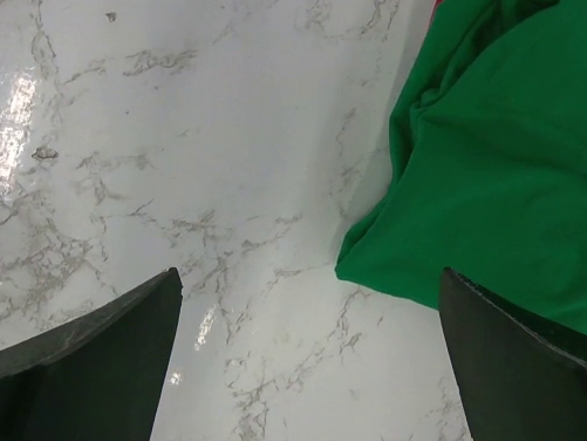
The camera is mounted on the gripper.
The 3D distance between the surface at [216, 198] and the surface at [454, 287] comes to seven inches.
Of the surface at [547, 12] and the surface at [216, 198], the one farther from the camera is the surface at [216, 198].
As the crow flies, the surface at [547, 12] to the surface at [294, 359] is nine inches.
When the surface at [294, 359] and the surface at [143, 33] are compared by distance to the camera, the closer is the surface at [143, 33].
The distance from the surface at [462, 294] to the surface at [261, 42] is eight inches.
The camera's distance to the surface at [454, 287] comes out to five inches.
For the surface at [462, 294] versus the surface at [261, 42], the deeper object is the surface at [261, 42].
